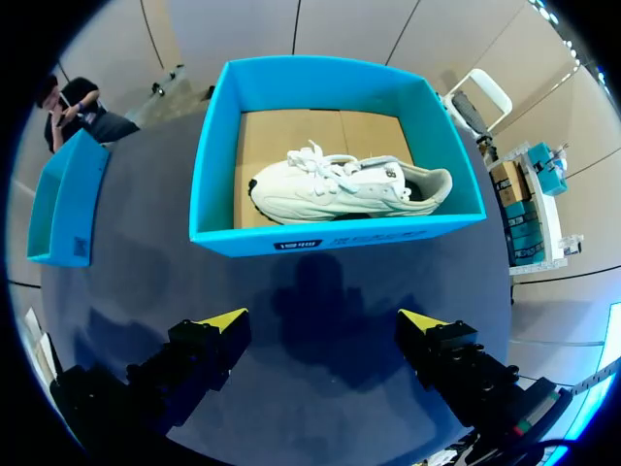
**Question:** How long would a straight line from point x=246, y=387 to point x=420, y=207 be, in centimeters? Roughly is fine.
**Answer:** Straight line: 40cm.

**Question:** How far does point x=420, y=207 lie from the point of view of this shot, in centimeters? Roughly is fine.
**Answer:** The depth is 26cm.

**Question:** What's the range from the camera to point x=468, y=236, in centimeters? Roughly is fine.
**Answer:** 38cm from the camera.

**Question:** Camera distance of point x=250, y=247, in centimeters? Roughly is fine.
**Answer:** Roughly 23cm.

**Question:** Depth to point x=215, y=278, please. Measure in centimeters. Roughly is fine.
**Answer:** Close to 29cm.

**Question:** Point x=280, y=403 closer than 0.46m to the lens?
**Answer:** yes

